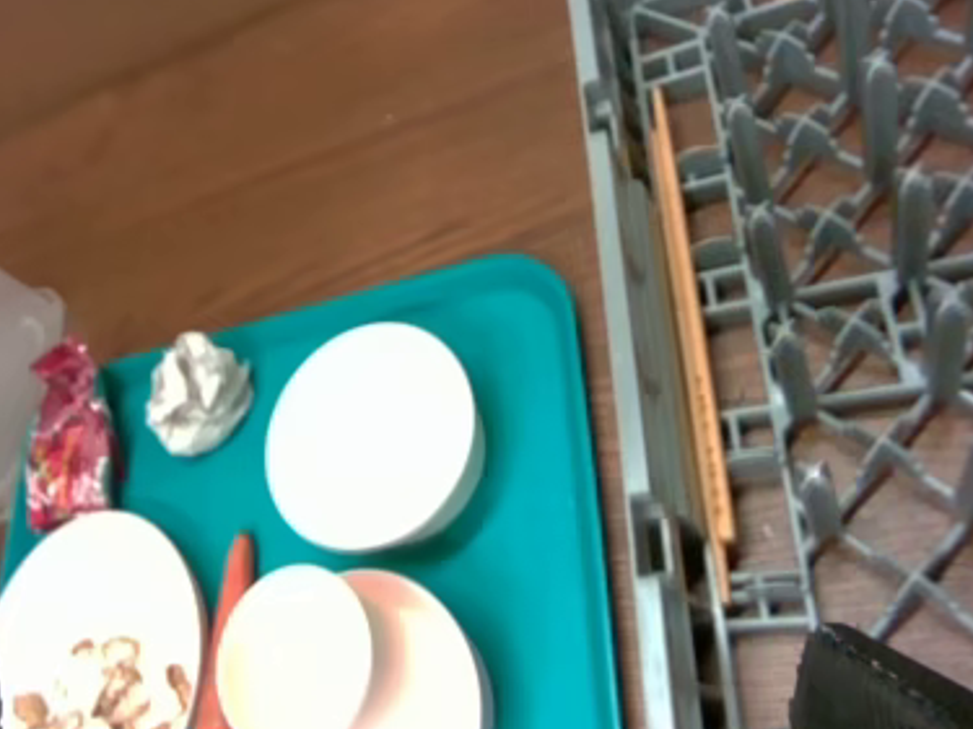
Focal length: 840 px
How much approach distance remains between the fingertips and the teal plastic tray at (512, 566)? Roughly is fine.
About 26 cm.
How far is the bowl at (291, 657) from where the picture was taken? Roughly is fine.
It's roughly 35 cm from the lens.
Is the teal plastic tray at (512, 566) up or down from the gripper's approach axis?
The gripper should go down.
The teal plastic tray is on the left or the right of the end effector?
I'm going with right.
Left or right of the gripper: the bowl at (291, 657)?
It's left for the bowl at (291, 657).
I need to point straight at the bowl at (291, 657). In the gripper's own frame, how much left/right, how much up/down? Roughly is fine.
Move 4 cm to the left and 19 cm down.
